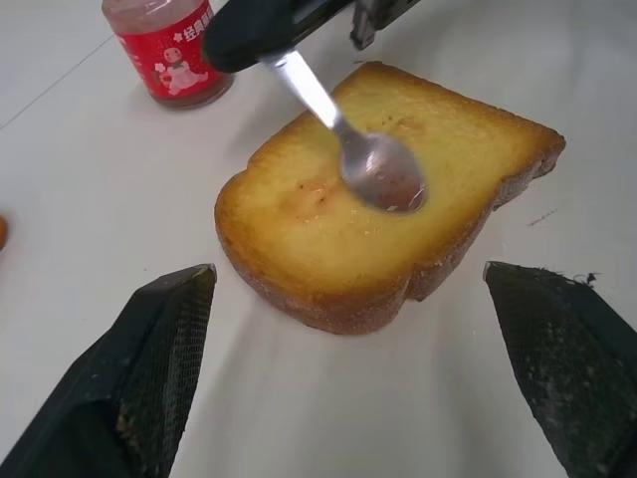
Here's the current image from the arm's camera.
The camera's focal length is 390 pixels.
What is the Euclidean distance between point [278, 461] and the bread slice @ [363, 247] in centimetres? Digits only.
Answer:
7.8
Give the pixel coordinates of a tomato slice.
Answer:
no tomato slice visible
Can you see whether point [216, 460] or point [234, 268] is farther from the camera?
Answer:
point [234, 268]
How far does the camera sit from point [446, 86] in centimetres? Digits only.
Answer:
22.2
